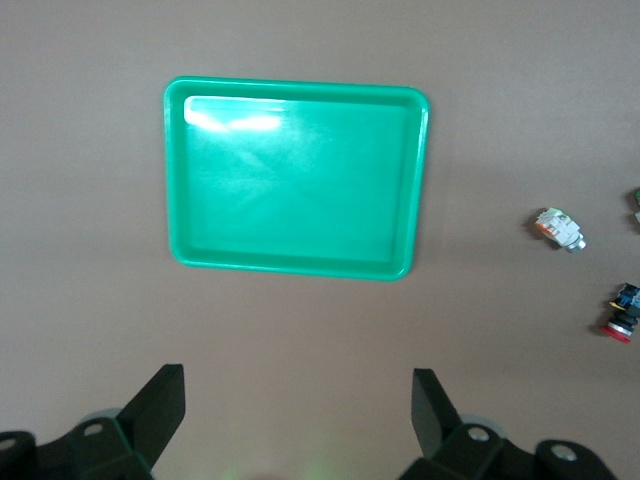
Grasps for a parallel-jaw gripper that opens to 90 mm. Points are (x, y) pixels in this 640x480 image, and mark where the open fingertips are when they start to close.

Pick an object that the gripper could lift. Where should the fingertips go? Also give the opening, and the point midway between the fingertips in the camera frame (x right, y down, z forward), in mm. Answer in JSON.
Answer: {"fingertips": [[544, 244], [572, 215]], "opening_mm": 52, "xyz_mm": [320, -19, 524]}

